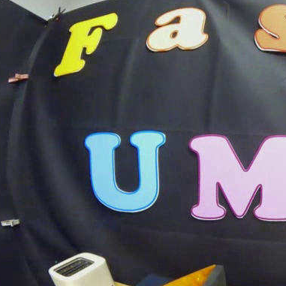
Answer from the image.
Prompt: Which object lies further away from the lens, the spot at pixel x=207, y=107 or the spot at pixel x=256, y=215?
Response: The spot at pixel x=207, y=107.

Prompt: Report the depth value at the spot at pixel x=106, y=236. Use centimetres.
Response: 95.6 centimeters.

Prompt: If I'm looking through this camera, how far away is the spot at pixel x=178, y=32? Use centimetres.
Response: 91.7 centimeters.

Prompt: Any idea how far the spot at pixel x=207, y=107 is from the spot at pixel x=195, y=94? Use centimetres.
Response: 6.9 centimeters.

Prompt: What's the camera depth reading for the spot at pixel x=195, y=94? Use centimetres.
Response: 85.0 centimeters.

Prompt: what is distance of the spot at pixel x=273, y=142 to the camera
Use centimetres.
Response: 71.2 centimeters.

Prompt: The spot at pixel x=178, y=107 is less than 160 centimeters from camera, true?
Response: Yes.

